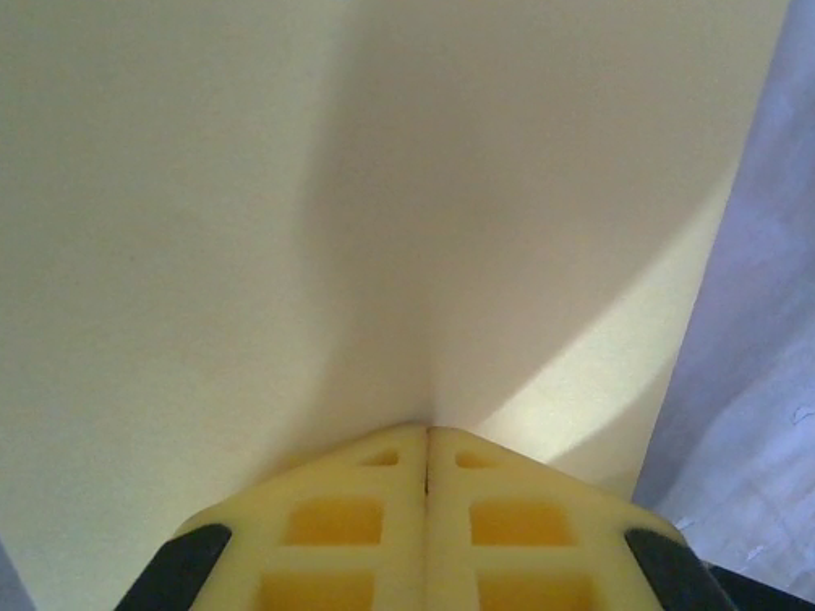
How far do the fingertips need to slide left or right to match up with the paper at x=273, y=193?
Left by 0.6 in
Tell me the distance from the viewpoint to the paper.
Roughly 2.5 in
